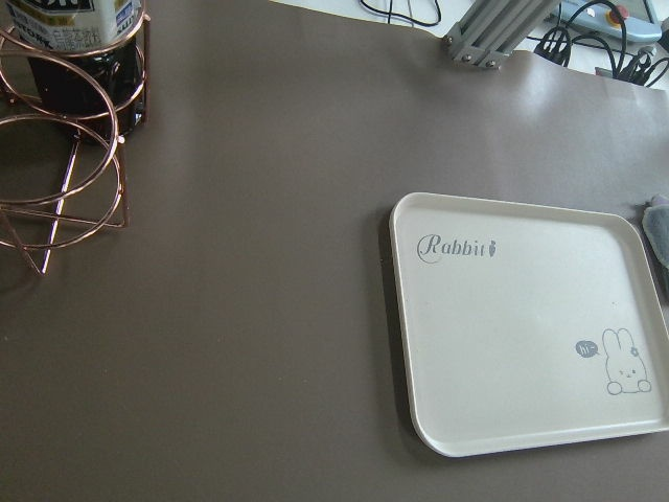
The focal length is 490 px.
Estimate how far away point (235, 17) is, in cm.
44.1
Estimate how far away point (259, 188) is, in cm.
39.3
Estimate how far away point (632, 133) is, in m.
0.605
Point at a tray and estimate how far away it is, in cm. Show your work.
Position in the image: (535, 339)
Opposite edges: (520, 204), (547, 444)
Size in pixels = √((547 − 520)² + (444 − 204)²) = 242 px
Real size ≈ 22.2 cm
Depth = focal length × real size ÷ size in pixels = 490 × 22.2 ÷ 242 = 45.0 cm
